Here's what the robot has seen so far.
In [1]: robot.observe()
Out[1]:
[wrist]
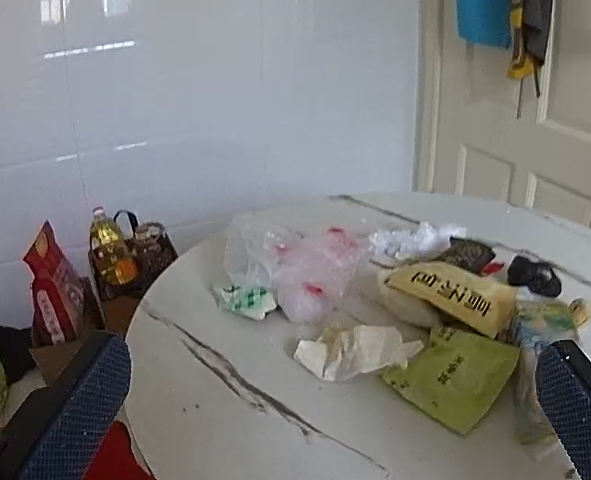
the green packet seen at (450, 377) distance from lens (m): 0.33
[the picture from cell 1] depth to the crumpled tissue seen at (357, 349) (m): 0.37
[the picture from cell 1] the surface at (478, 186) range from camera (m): 1.43
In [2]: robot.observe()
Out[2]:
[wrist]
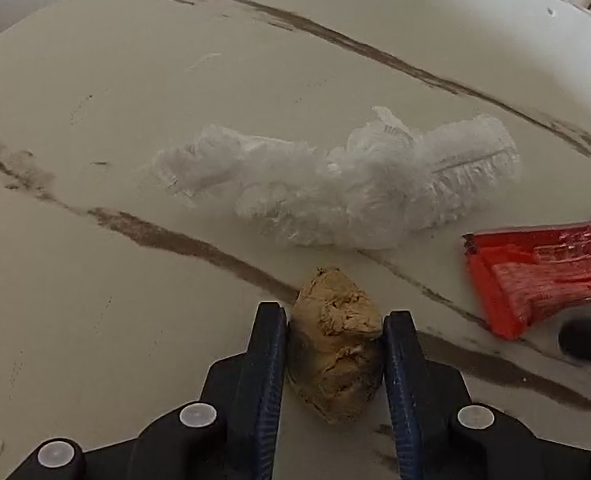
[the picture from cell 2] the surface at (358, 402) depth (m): 0.12
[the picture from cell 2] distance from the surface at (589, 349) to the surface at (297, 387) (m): 0.09
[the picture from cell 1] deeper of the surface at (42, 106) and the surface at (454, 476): surface at (42, 106)
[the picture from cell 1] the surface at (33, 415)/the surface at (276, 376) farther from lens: surface at (276, 376)
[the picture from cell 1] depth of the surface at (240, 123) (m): 1.39
